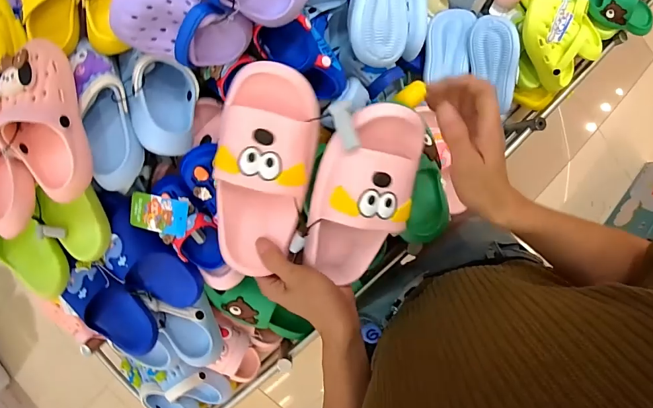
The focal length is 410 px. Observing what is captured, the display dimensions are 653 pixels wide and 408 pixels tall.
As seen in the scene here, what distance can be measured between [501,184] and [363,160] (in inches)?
5.28

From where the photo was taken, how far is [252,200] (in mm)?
405

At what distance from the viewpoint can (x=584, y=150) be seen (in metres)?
1.668

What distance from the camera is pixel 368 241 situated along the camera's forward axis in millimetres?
432

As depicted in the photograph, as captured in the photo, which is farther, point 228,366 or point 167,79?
point 228,366

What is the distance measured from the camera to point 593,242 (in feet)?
1.144

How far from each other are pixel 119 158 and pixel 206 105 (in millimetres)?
141

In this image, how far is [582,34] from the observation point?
0.542 m

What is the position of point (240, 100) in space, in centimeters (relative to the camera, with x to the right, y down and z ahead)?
(-8.5, -9.6, 37.7)

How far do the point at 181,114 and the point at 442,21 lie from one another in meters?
0.452

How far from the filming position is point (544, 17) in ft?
1.675

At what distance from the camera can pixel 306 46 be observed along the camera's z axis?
470mm

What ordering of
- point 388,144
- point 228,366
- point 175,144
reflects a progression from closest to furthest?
1. point 388,144
2. point 175,144
3. point 228,366

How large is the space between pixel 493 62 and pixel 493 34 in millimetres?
47

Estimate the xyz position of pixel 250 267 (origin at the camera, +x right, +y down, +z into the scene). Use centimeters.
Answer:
(-8.1, 6.7, 42.1)

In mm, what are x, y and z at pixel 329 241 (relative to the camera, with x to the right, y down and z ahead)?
(3, 40, 430)

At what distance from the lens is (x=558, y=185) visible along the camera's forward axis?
1633 mm

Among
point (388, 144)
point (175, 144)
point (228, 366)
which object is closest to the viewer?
point (388, 144)

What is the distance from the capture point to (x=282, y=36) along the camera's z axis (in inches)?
18.42

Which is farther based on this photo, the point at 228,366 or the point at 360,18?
the point at 228,366

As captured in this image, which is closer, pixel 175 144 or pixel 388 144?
pixel 388 144

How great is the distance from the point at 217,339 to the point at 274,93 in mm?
372

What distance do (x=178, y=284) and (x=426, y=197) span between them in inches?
13.95
